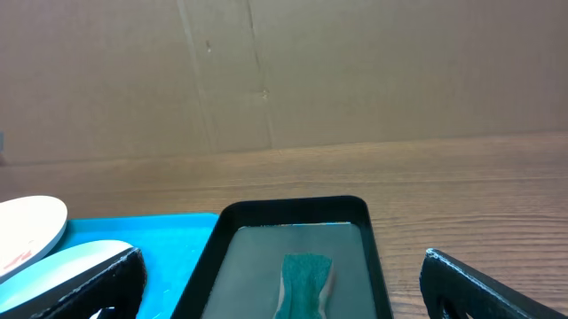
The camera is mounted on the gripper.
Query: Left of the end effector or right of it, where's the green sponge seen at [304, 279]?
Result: right
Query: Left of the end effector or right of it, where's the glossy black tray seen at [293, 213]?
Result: right
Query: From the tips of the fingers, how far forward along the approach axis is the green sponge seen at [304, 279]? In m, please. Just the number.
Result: 0.133
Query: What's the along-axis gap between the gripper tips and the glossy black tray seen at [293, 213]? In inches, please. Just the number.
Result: 10.0
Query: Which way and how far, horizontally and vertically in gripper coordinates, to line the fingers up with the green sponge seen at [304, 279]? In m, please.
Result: 0.022 right, 0.151 down
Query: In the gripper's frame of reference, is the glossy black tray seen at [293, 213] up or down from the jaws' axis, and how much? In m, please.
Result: 0.160 down
